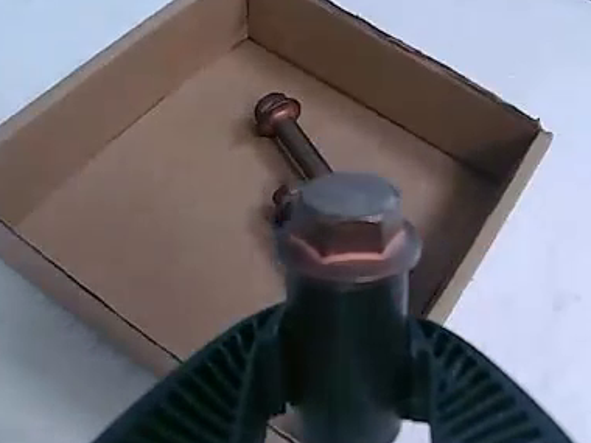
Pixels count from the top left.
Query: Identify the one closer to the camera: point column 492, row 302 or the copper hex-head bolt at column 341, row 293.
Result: The copper hex-head bolt at column 341, row 293
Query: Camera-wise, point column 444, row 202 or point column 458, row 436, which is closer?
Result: Point column 458, row 436
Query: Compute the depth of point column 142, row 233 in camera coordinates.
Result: 10.8 in
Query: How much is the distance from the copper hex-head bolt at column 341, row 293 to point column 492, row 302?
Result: 7.1 in
